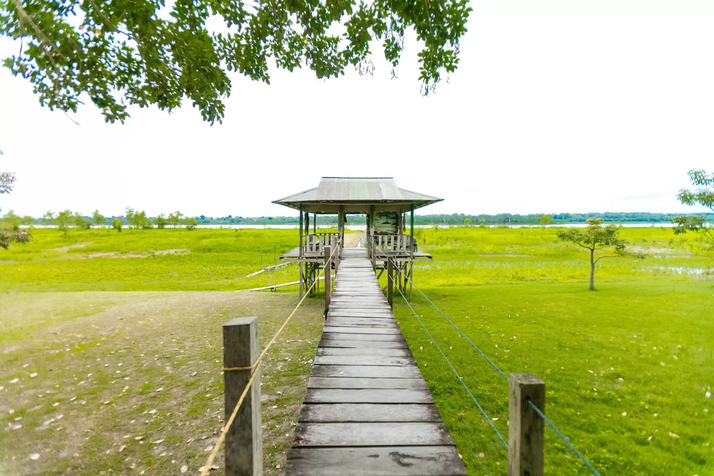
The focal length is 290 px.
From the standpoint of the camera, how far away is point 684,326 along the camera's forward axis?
1005cm

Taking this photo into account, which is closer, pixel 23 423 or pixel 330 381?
pixel 330 381

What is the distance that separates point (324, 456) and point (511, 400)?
1.62m

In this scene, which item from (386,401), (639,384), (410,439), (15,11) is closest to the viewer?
(410,439)

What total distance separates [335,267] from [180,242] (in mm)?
48869

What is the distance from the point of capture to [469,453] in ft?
15.1

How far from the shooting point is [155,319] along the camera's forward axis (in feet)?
41.1

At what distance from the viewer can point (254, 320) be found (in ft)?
6.90

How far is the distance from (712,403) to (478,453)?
17.1 feet

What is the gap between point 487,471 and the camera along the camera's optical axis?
4219 millimetres

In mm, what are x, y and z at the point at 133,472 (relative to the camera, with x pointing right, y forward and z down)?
(-3353, 4395, 3513)

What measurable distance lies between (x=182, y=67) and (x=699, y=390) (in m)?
12.8

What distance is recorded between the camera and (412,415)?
2.96m

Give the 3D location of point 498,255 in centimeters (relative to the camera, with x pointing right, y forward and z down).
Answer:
(1703, 3534, 211)

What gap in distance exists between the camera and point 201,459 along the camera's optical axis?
4586 mm

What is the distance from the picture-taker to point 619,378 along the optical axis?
6.82 meters

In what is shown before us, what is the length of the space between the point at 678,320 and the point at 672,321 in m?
0.28

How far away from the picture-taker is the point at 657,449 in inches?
179

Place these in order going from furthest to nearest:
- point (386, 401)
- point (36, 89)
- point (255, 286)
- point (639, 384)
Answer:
point (255, 286)
point (639, 384)
point (36, 89)
point (386, 401)

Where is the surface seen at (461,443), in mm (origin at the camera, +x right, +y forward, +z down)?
(1720, 4809, 3364)

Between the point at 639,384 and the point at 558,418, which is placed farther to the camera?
the point at 639,384

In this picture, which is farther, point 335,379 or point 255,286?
point 255,286

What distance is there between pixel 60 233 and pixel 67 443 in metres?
95.4
